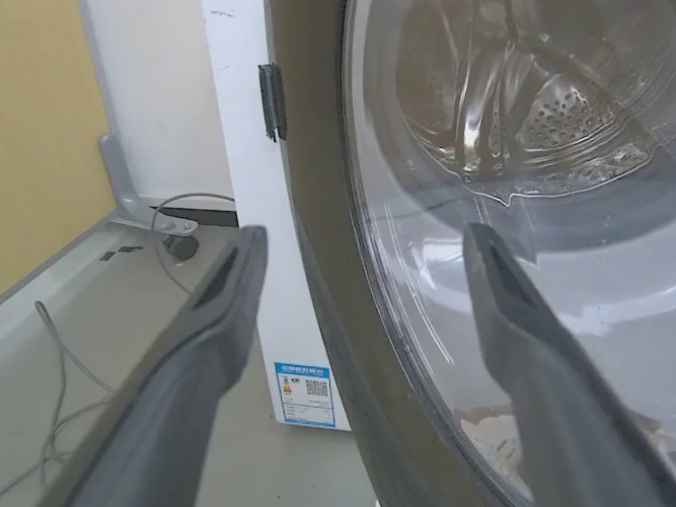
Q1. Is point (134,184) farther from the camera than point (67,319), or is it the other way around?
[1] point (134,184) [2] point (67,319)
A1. [1]

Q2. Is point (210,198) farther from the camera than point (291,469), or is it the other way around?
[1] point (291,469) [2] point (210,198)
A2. [2]

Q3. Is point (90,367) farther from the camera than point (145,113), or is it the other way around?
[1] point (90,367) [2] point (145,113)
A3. [2]

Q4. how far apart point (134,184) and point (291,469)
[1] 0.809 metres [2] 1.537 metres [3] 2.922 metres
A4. [1]

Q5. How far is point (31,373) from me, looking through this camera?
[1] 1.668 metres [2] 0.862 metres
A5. [2]

